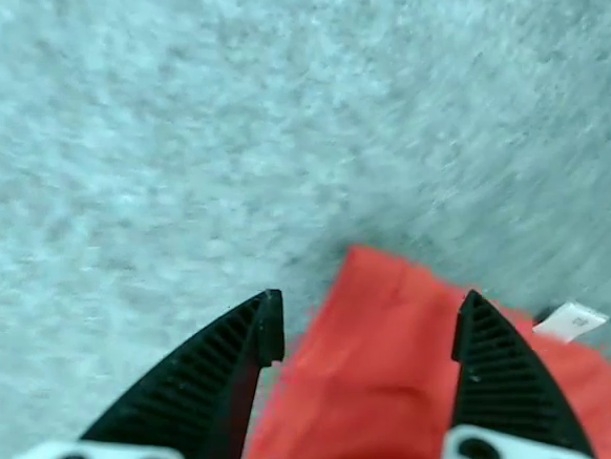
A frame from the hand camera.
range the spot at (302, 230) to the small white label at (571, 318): 0.096 meters
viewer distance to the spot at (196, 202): 0.138 meters
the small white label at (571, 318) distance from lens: 0.162 meters
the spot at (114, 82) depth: 0.125 meters
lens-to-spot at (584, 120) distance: 0.136 meters
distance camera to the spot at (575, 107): 0.135 meters
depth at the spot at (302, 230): 0.143 meters
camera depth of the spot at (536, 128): 0.136 meters
